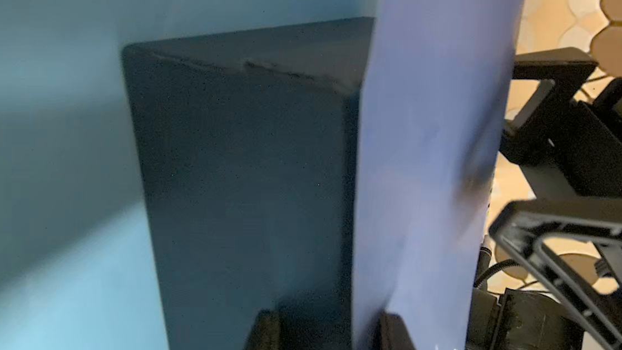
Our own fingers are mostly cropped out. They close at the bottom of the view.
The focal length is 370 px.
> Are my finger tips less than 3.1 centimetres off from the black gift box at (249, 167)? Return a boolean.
false
